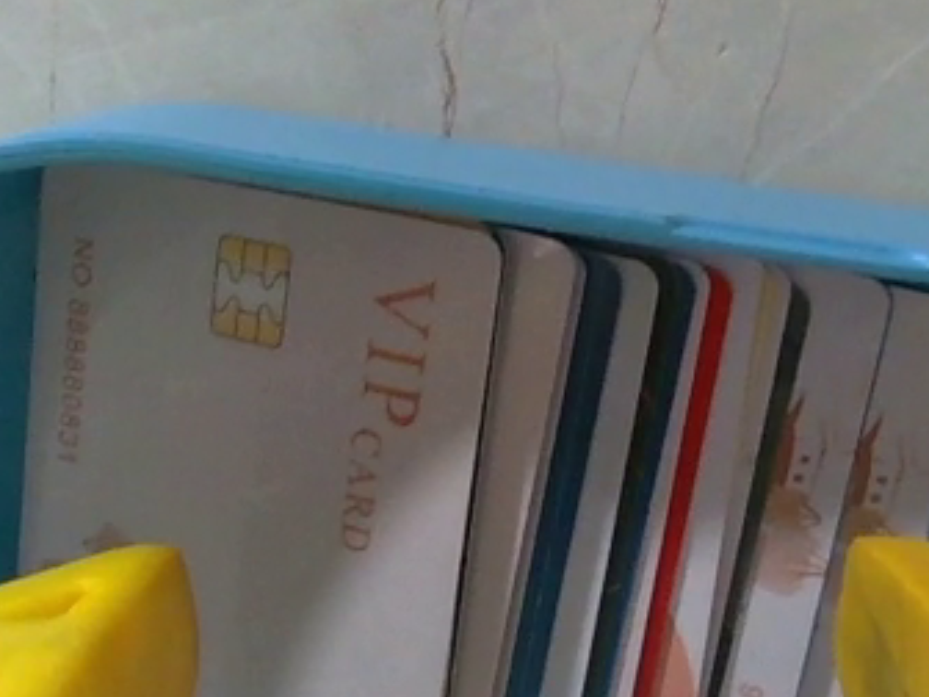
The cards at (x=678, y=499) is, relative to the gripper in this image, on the right.
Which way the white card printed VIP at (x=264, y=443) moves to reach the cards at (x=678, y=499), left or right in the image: right.
